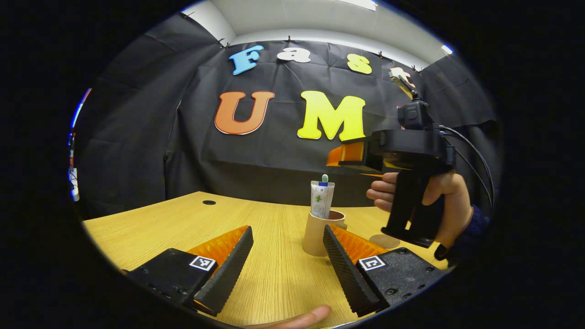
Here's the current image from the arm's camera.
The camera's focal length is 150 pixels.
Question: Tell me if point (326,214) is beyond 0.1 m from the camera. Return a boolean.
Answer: true

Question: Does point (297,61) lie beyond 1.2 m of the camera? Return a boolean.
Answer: false

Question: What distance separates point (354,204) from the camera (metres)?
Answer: 0.652

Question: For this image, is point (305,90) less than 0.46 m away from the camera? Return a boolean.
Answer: false

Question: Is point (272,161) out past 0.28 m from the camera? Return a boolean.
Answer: true

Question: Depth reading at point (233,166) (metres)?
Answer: 0.610

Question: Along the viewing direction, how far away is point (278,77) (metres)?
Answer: 0.665

